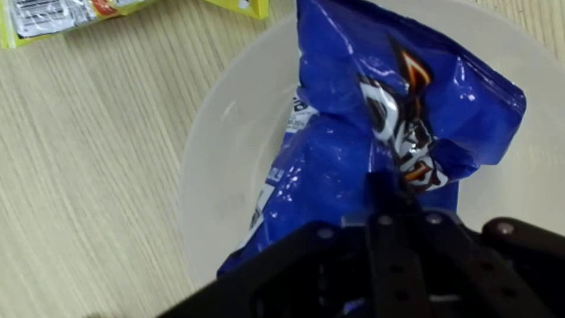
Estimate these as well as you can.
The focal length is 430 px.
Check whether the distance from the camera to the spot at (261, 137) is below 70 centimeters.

yes

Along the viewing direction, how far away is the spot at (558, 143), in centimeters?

25.3 centimeters

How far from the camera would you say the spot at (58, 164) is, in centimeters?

30.1 centimeters

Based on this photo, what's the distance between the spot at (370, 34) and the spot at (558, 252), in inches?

3.4 inches

